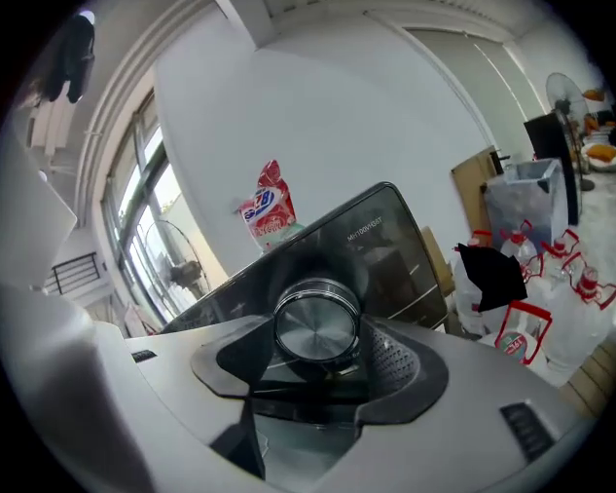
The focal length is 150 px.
Operator: How far away does the dial at <317, 331> sit from the point where this was shot, in millimetres?
Robot: 92 mm
Operator: What's the depth of pixel <335, 312> in this frame, in millimetres?
Robot: 89 mm
Operator: For this image, is the camera closer to pixel <205, 259> or not, when compared with pixel <232, 198>? Write 1 for yes and 0 for no.
Robot: 0
Operator: Of pixel <311, 153> and pixel <197, 177>, which is a longer way from the camera?
Robot: pixel <197, 177>
Operator: Which is the closer of the two, pixel <257, 234> or pixel <249, 274>?
Robot: pixel <249, 274>
Operator: How far apart, point to point, are pixel <249, 274> and pixel <311, 153>, in millimetres?
Robot: 876 mm
Operator: How far is the dial at <317, 331> away from pixel <197, 177>, in millimetres?
Robot: 1309 mm
Operator: What is the Euclidean distance between pixel <257, 234> and pixel <335, 312>, in millimetres?
Robot: 372 mm
